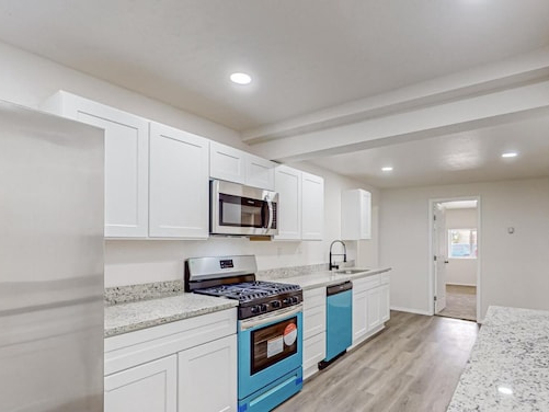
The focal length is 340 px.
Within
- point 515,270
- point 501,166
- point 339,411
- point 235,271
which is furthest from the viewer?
point 515,270

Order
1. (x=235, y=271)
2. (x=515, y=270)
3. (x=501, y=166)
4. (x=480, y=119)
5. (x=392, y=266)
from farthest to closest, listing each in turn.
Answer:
(x=392, y=266) → (x=515, y=270) → (x=501, y=166) → (x=235, y=271) → (x=480, y=119)

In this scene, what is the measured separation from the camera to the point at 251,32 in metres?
1.80

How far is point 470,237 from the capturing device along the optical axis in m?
9.64

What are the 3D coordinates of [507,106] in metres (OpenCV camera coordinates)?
(1.54, -0.65, 2.10)

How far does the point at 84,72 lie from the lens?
7.62ft

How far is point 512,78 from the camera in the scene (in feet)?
6.45

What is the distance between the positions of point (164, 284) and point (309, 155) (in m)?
1.72

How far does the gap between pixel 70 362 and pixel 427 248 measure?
5.96m

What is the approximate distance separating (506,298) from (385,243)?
7.24 feet

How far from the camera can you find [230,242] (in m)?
3.30

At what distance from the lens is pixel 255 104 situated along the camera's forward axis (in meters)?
2.77

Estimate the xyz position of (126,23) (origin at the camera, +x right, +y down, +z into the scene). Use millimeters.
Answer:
(-743, -926, 1780)

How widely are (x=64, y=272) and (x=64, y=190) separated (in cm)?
26

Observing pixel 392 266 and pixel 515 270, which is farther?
pixel 392 266

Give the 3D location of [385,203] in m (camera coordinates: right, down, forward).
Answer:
(2.23, -0.05, 6.58)

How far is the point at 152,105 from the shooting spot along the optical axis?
8.93ft

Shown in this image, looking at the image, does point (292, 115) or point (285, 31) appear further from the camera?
point (292, 115)

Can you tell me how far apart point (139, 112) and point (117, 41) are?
0.73 meters

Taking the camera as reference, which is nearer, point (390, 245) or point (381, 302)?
point (381, 302)

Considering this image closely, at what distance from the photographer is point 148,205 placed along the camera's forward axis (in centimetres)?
233

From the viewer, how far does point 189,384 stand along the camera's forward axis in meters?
2.14

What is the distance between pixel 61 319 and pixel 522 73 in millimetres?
2562
